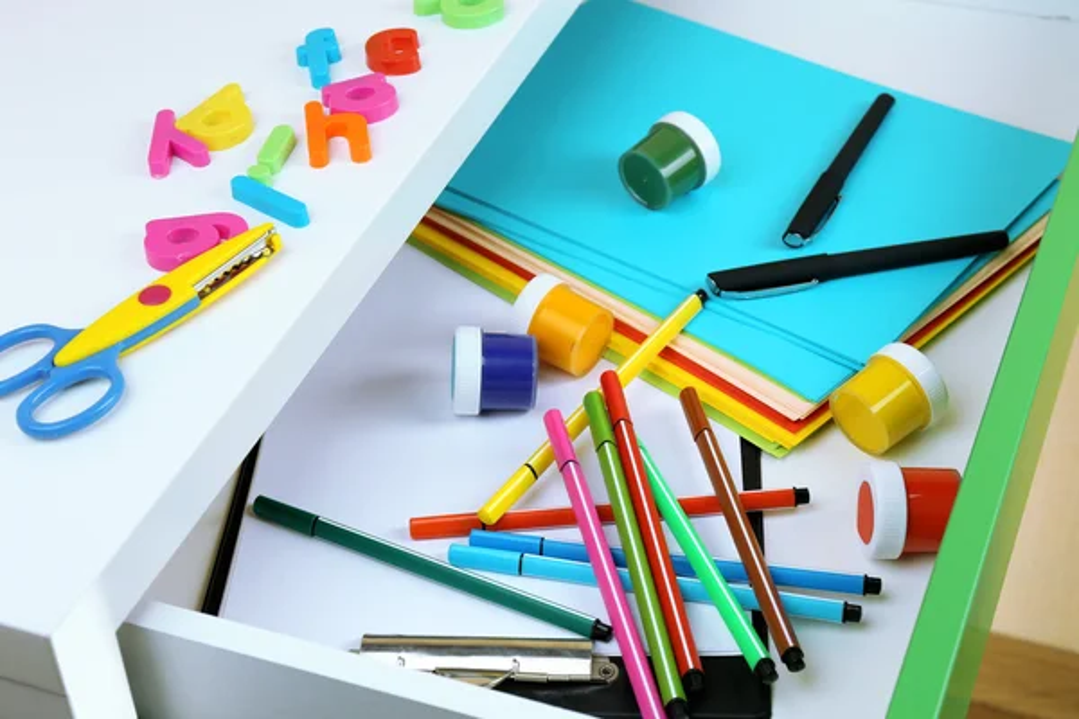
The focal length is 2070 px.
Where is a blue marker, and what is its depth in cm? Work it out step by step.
Location: (684, 567)
Opposite edges: (468, 538), (878, 588)
Span in pixels = √((878 - 468)² + (588 - 538)²) = 413 px
Physical span ≈ 15.3 cm
Depth = focal length × physical span / span in pixels = 2070 × 15.3 / 413 = 76.7 cm
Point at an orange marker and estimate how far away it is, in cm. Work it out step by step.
Location: (606, 513)
Opposite edges: (409, 531), (808, 495)
Span in pixels = √((808 - 409)² + (531 - 495)²) = 401 px
Physical span ≈ 15.5 cm
Depth = focal length × physical span / span in pixels = 2070 × 15.5 / 401 = 80.0 cm
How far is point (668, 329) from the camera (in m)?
0.86
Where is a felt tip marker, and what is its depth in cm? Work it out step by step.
Location: (686, 585)
Opposite edges: (448, 552), (858, 613)
Span in pixels = √((858 - 448)² + (613 - 552)²) = 415 px
Physical span ≈ 15.6 cm
Depth = focal length × physical span / span in pixels = 2070 × 15.6 / 415 = 77.8 cm
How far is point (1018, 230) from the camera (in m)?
0.91
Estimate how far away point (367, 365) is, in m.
0.88
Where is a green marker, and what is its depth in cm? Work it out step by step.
Location: (430, 568)
Opposite edges: (258, 504), (610, 637)
Span in pixels = √((610 - 258)² + (637 - 504)²) = 376 px
Physical span ≈ 14.2 cm
Depth = focal length × physical span / span in pixels = 2070 × 14.2 / 376 = 78.2 cm
